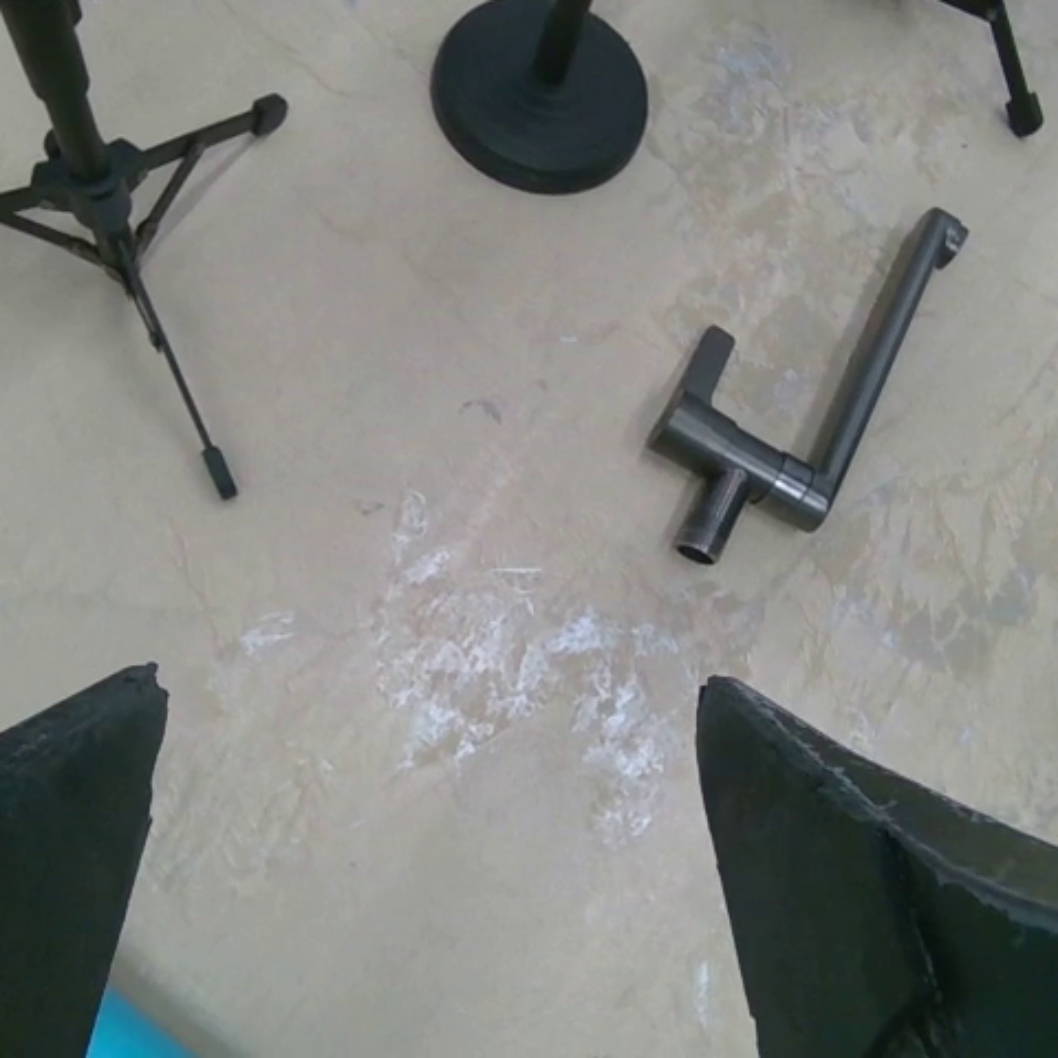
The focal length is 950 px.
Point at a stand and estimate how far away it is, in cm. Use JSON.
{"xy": [534, 82], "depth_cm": 46.0}
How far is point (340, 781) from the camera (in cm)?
37.3
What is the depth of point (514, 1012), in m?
0.362
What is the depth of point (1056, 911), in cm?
6.3
